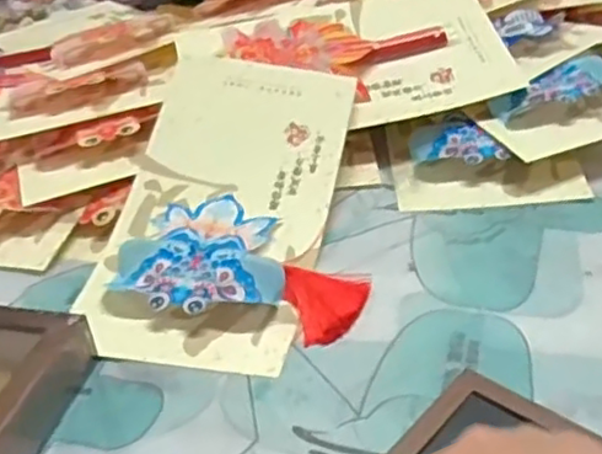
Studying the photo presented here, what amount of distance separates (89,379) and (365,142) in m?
0.370

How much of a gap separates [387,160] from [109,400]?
14.42 inches

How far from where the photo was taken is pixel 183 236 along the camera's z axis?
23.68 inches

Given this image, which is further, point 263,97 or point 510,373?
point 263,97

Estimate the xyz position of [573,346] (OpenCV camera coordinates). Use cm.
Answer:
(19.0, 8.3, 51.8)

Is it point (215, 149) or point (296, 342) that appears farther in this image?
point (215, 149)

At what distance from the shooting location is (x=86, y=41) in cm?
83.3

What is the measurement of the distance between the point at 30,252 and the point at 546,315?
425 millimetres

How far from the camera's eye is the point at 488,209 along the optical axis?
0.662 m

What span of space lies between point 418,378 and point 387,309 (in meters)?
0.072

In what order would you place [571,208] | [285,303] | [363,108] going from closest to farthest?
[285,303] → [571,208] → [363,108]

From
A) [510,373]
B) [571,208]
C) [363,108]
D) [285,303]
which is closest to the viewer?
[510,373]

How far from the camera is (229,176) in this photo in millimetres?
666

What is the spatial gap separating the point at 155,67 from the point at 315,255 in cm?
31.7

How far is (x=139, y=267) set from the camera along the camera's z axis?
0.595m

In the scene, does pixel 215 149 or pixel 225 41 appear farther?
pixel 225 41

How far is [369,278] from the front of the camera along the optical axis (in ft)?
1.926

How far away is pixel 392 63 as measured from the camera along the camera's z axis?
75.8 cm

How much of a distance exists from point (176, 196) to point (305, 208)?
11.4cm

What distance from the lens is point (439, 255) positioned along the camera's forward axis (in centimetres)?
61.2

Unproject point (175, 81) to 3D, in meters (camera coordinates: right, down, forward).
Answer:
(-0.120, -0.139, 0.718)

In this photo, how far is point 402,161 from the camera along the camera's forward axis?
73.7 centimetres

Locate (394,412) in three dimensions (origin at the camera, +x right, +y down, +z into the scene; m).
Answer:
(0.060, 0.119, 0.479)
